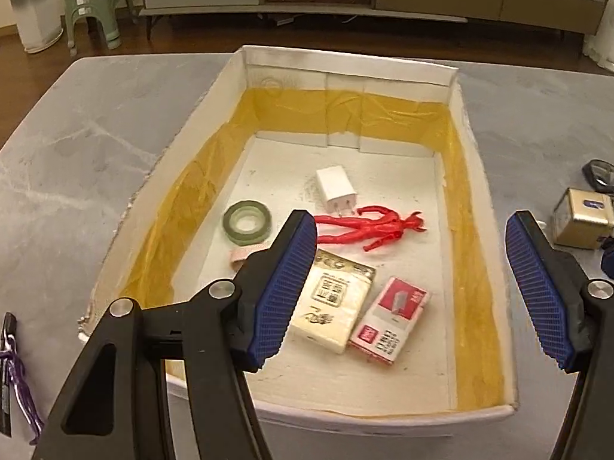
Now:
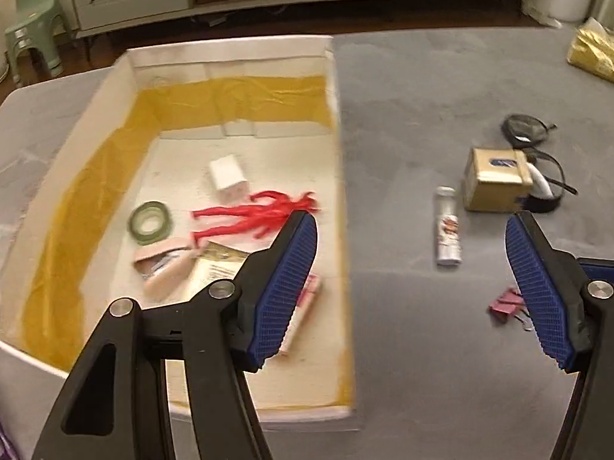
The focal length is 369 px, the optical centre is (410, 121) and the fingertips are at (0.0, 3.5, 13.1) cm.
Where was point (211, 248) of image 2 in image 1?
[323, 256]
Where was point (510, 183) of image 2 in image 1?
[598, 223]
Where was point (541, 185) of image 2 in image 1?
out of view
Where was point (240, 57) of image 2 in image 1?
[364, 74]
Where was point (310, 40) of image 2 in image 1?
[437, 68]
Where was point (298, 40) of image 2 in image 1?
[425, 67]
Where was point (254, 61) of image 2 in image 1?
[377, 80]
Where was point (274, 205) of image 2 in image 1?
[383, 220]
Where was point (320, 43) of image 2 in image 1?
[447, 73]
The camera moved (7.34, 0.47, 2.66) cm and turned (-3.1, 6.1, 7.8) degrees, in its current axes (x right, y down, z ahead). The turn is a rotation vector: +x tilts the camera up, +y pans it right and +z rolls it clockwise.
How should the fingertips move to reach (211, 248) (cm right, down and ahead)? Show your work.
Match in image 1: (323, 256)
Lens distortion: too large to triangulate
Depth by eye ≈ 25.2 cm
Right of the camera ≈ -16.0 cm
Down from the camera ≈ 10.2 cm
From the fingertips = (right, down, depth) - fingertips = (-16.0, 10.2, 25.2) - (0.0, 3.5, 13.1) = (-16.0, 6.7, 12.1) cm
Would the fingertips close on that exact spot? no
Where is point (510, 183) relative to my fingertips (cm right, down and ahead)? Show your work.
Match in image 1: (598, 223)
Lens distortion: too large to triangulate
Depth by eye ≈ 31.7 cm
Right of the camera ≈ 9.0 cm
Down from the camera ≈ 5.5 cm
From the fingertips = (right, down, depth) - fingertips = (9.0, 5.5, 31.7) - (0.0, 3.5, 13.1) = (9.0, 2.0, 18.6) cm
Would the fingertips close on that exact spot? no
